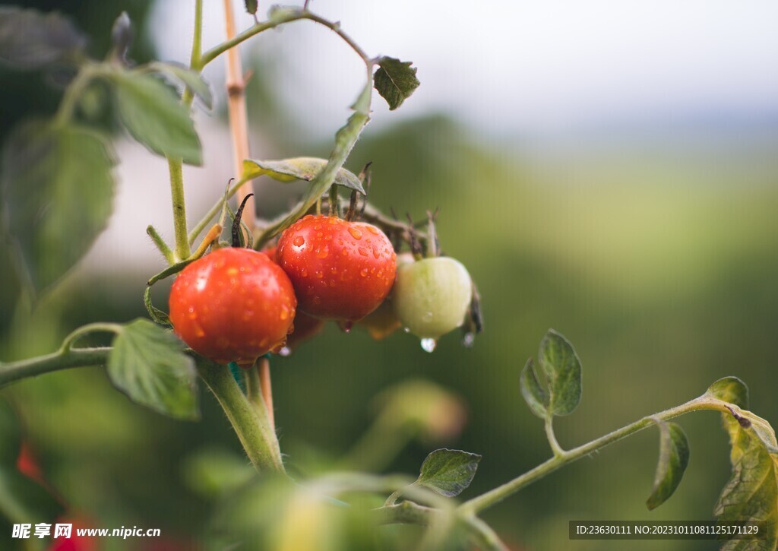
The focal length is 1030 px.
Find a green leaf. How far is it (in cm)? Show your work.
Pixel: (332, 163)
Opposite edges: (260, 245), (371, 78)
Span in pixels = sqrt((371 - 260)^2 + (245 - 78)^2) = 201 px
Actual span: about 5.1 cm
Distance = focal length * actual span / span in pixels = 1030 * 5.1 / 201 = 26.1 cm
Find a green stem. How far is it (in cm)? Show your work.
Pixel: (585, 451)
Opposite edges: (459, 508), (720, 400)
Span in pixels = sqrt((720 - 459)^2 + (508 - 400)^2) = 282 px
Actual span: about 7.4 cm
Distance = focal length * actual span / span in pixels = 1030 * 7.4 / 282 = 27.0 cm
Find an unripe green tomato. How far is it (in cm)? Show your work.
Pixel: (431, 296)
Opposite edges: (410, 330), (455, 260)
Span in pixels = sqrt((455 - 410)^2 + (330 - 260)^2) = 83 px
Actual span: about 2.7 cm
Distance = focal length * actual span / span in pixels = 1030 * 2.7 / 83 = 33.5 cm
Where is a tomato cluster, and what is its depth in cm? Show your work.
Pixel: (314, 292)
Opposite edges: (169, 303), (468, 278)
Span in pixels = sqrt((468 - 169)^2 + (303 - 278)^2) = 300 px
Actual span: about 8.7 cm
Distance = focal length * actual span / span in pixels = 1030 * 8.7 / 300 = 29.9 cm
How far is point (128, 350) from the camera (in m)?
0.250
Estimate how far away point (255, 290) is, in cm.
27.7
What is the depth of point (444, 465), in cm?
29.2
